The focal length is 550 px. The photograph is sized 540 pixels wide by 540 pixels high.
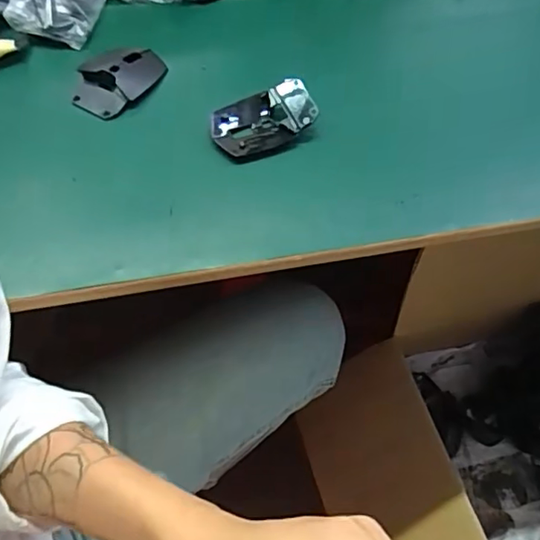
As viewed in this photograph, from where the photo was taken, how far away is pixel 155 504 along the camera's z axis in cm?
27.2

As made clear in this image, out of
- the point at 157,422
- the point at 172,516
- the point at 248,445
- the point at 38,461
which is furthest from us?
the point at 248,445

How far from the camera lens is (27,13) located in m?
0.461

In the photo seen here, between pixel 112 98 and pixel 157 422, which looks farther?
pixel 157 422

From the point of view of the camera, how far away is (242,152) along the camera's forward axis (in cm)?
42.9

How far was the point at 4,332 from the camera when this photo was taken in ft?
1.091

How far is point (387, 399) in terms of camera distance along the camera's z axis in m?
0.717

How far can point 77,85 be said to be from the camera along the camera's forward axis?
445 millimetres

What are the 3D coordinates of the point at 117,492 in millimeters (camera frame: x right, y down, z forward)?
(-78, 113, 282)

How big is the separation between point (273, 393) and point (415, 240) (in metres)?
0.242

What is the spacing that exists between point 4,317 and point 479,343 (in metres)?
0.744

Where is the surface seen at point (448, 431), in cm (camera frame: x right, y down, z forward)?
(24.5, 22.1, 75.8)

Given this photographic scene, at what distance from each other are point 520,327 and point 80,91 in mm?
706

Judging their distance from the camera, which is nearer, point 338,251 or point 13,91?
point 338,251

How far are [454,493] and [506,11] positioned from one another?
543mm

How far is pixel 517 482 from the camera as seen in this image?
771mm

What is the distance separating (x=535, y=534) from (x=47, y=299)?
2.310ft

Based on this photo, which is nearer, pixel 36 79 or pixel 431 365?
pixel 36 79

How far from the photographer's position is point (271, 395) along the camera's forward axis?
0.567 metres

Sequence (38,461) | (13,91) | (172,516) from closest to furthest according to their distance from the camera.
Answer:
(172,516) → (38,461) → (13,91)

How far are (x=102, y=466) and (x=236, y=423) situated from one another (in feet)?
0.828

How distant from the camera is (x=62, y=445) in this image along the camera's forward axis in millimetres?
315

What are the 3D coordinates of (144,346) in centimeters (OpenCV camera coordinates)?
(-12.1, 7.3, 53.3)
